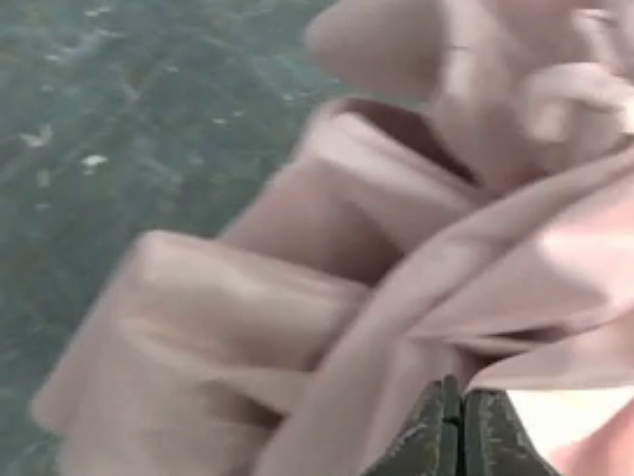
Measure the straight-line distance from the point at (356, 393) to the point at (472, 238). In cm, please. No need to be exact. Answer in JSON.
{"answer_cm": 4}
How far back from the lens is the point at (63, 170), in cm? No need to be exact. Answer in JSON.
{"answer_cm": 42}
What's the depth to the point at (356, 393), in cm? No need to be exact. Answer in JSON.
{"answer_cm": 17}
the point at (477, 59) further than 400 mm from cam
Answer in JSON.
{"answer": false}
